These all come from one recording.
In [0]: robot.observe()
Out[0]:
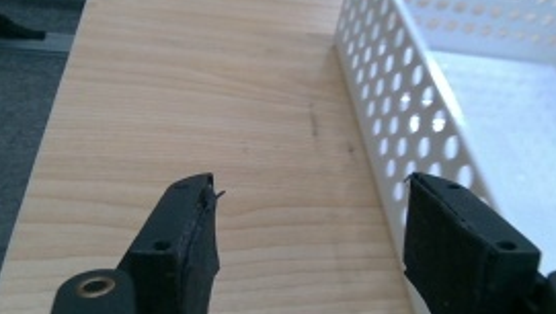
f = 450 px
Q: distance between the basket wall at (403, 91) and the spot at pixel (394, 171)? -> 3.9 centimetres
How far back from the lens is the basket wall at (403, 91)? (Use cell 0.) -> 21.3 centimetres
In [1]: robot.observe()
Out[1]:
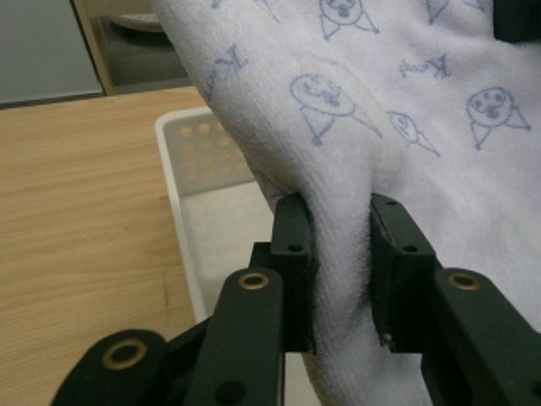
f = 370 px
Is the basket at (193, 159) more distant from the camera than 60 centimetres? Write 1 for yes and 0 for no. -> 0
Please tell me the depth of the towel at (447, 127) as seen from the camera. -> 14.5 centimetres
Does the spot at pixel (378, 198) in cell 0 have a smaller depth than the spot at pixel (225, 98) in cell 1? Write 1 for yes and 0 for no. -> 0
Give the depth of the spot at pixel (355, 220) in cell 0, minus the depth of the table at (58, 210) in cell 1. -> -10.1 centimetres
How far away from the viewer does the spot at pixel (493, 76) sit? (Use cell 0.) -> 35.0 centimetres
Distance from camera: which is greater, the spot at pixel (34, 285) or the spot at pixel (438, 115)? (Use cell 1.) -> the spot at pixel (34, 285)
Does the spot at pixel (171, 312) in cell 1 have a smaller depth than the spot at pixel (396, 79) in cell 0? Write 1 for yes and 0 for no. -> 0
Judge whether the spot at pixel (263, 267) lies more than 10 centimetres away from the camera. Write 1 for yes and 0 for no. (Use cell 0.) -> 1
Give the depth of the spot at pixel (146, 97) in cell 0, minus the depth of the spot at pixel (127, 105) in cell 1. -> -17.5 centimetres
